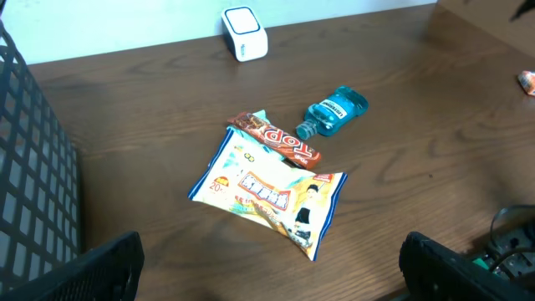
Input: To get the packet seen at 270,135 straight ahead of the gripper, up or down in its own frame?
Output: Down.
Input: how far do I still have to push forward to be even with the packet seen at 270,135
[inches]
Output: 14.9 in.
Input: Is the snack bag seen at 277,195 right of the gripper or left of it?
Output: Right.
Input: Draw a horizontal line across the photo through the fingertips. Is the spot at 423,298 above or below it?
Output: Below.
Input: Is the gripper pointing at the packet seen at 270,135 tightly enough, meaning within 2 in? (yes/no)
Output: No.
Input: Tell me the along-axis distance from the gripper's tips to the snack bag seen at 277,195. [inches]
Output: 10.9 in.
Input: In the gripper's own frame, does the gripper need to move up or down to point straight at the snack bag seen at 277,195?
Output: Down.
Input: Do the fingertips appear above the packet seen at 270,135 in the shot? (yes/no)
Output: No.
